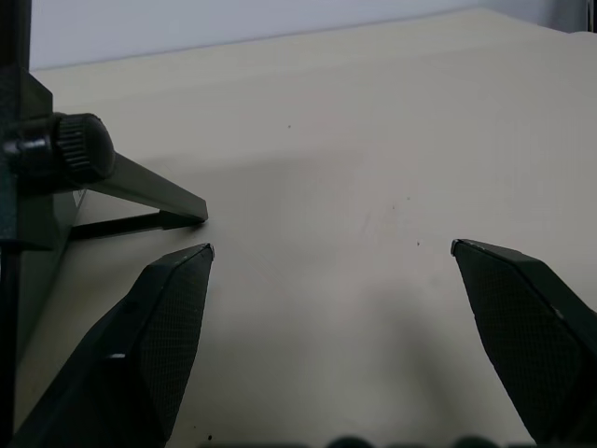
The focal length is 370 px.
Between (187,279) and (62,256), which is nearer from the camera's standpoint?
(187,279)

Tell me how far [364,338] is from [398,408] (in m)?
0.025

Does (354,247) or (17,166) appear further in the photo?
(354,247)

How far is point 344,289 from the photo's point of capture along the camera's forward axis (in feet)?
0.464

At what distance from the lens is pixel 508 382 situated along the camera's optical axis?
0.255ft

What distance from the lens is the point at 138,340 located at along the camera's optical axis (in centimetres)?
6.1

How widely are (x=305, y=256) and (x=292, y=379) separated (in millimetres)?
57

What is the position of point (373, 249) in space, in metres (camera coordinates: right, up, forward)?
(0.034, -0.011, 0.158)

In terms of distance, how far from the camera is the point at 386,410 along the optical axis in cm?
10.7

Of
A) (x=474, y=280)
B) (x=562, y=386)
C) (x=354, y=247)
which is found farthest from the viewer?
(x=354, y=247)

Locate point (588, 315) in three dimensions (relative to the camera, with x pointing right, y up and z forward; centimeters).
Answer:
(5.2, -1.6, 6.4)

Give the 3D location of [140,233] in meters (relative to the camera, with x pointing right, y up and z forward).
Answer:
(-0.080, -0.005, 0.191)

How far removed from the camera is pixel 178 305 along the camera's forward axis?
0.077 m

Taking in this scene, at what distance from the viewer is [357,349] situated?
0.405ft

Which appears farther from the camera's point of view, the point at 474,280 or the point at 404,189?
the point at 404,189

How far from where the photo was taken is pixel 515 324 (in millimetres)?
75

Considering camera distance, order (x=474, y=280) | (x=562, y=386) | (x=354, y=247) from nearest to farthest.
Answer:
(x=562, y=386)
(x=474, y=280)
(x=354, y=247)

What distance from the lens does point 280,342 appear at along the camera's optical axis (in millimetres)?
128

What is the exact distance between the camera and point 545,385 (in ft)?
0.221

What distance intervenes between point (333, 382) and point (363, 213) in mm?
88

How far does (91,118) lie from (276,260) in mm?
95

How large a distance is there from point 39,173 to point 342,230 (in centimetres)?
12.3
